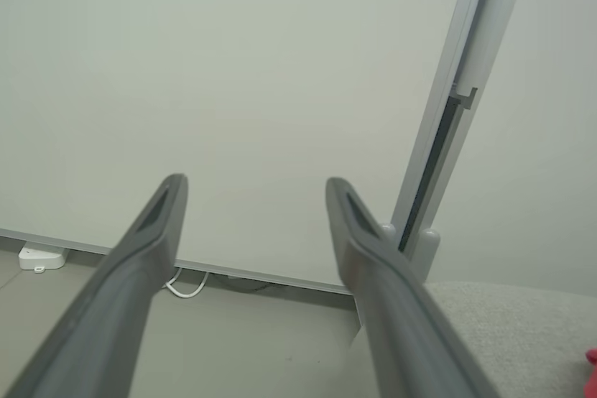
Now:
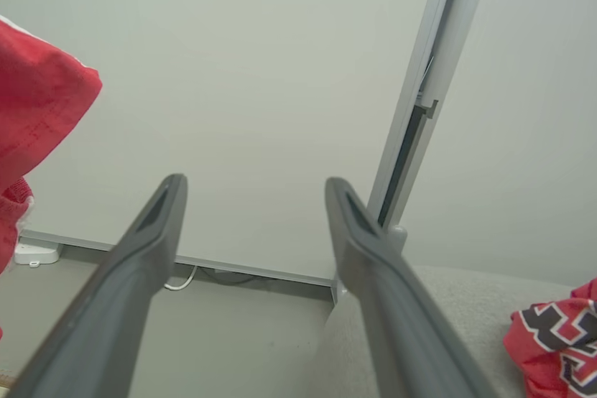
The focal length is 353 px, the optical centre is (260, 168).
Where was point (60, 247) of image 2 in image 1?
[66, 252]
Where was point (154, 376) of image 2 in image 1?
[160, 394]
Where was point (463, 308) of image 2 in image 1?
[523, 341]
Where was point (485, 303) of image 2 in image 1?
[549, 333]
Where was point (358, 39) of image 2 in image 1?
[385, 20]
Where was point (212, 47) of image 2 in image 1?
[219, 34]
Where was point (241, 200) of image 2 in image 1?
[255, 202]
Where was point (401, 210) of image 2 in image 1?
[434, 213]
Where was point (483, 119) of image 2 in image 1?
[529, 109]
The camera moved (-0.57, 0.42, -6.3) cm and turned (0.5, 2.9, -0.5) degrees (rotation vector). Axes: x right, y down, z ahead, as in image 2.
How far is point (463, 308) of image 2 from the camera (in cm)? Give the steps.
In image 1: (523, 341)
Lens distortion: too large to triangulate
Depth by eye ≈ 35.6 cm
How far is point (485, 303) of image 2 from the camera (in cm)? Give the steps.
In image 1: (549, 333)
Lens distortion: too large to triangulate
Depth by eye ≈ 36.6 cm
